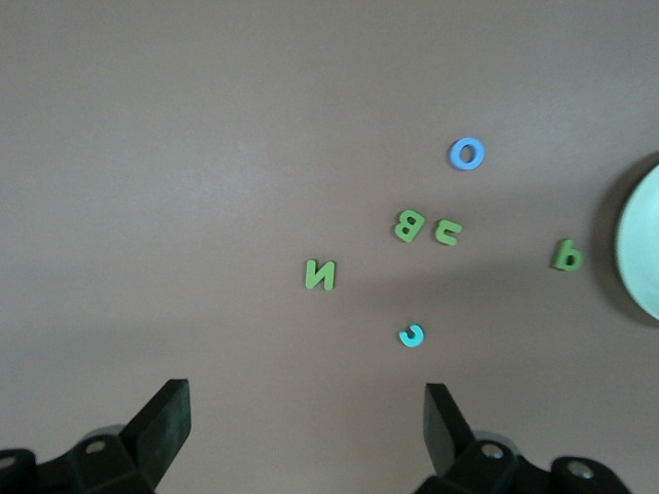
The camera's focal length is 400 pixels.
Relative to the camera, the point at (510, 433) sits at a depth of 0.461 m.
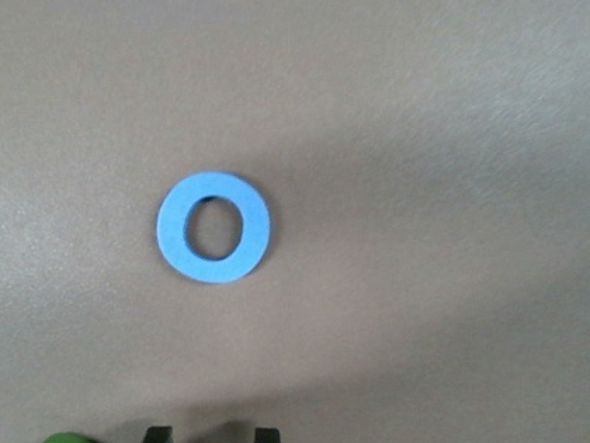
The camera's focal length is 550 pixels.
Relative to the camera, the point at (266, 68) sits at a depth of 0.164 m.
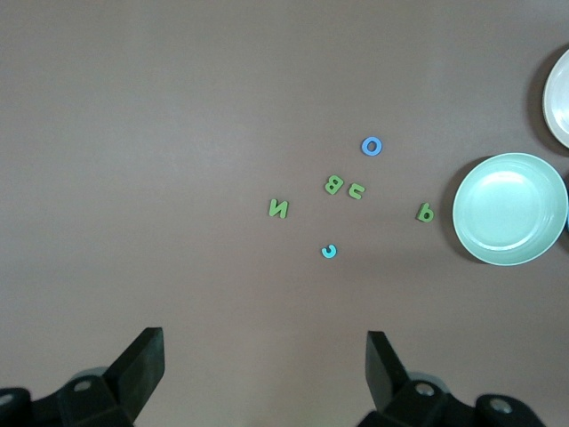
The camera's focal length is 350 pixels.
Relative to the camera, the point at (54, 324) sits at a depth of 0.674 m.
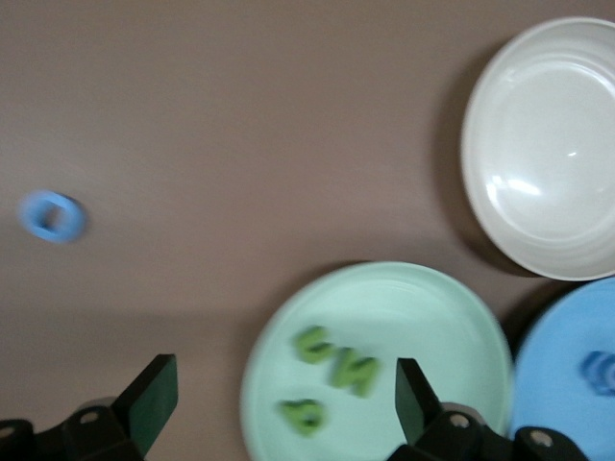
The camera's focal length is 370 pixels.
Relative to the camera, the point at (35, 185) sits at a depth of 0.242 m.
